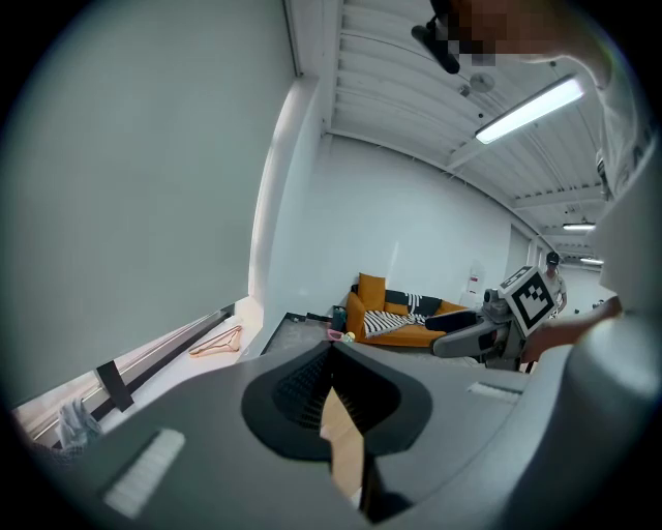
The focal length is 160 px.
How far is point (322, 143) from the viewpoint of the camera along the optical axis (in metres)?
1.916

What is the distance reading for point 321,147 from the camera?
6.317 feet

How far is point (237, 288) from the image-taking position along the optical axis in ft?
2.964

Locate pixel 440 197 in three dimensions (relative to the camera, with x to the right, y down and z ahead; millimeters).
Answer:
(1751, -1066, 2065)

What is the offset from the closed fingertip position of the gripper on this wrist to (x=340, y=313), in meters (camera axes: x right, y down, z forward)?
(0.134, 0.585, 1.860)

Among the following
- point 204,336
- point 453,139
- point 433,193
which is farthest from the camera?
point 433,193

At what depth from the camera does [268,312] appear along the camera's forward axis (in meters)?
1.207

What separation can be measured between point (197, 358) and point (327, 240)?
1.819 metres

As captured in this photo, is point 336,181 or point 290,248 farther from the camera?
point 336,181

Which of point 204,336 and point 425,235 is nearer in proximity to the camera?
point 204,336

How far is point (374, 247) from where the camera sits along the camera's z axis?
2.114m

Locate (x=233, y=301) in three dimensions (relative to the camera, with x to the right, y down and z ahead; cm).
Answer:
(-60.5, 23.6, 87.3)

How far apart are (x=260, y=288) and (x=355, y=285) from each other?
138.5cm

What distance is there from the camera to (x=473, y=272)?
2169mm

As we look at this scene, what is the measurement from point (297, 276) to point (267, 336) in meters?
0.963

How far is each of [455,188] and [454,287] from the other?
167.0 centimetres

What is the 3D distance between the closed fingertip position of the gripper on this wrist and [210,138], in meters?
0.836

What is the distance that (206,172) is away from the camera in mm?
497

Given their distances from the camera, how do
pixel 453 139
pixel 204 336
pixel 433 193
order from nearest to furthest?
1. pixel 204 336
2. pixel 453 139
3. pixel 433 193

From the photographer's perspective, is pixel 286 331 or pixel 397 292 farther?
pixel 397 292

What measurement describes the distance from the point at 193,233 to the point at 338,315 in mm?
1790

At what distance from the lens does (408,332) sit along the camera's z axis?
1.562 meters

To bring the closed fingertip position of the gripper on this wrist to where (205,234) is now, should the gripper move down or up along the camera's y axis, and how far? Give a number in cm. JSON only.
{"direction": "up", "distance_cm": 18.7}

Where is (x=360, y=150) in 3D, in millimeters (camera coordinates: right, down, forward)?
(447, -1663, 1965)

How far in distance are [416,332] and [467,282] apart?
162.7 cm

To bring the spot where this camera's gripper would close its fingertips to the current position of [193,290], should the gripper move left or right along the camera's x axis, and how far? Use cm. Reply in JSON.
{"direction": "left", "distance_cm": 61.6}

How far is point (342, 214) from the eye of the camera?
2051 mm
